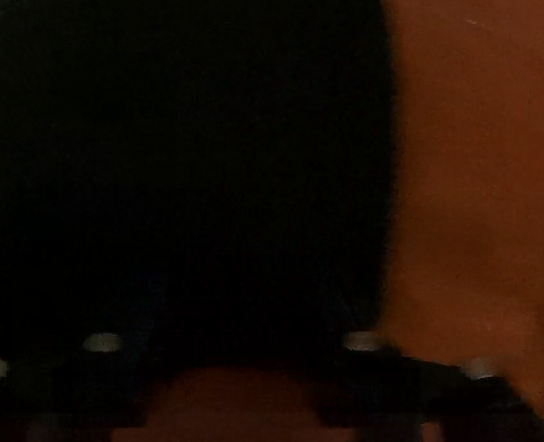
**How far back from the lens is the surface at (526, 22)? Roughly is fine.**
Approximately 13cm

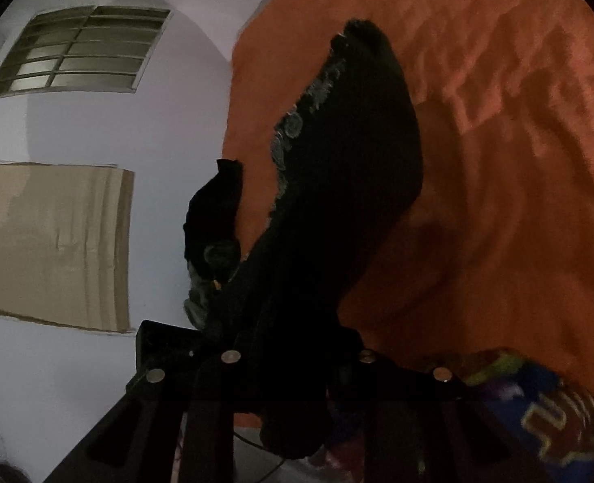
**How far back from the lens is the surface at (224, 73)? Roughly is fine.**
Approximately 82cm

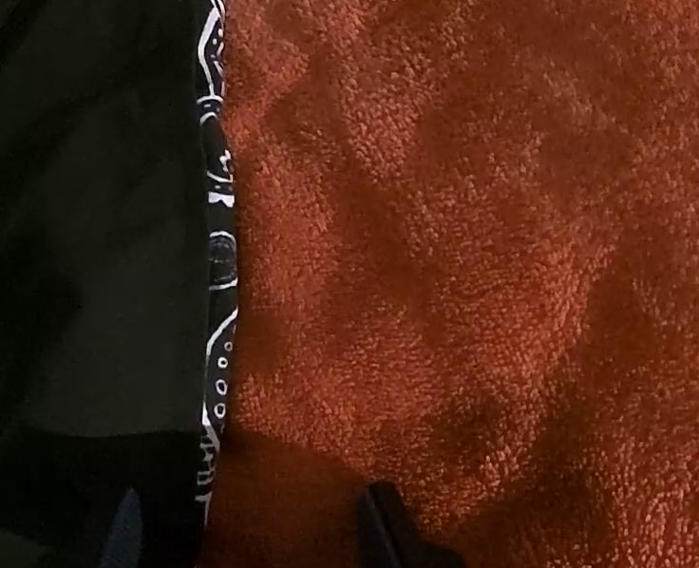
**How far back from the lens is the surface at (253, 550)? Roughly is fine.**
Approximately 14cm

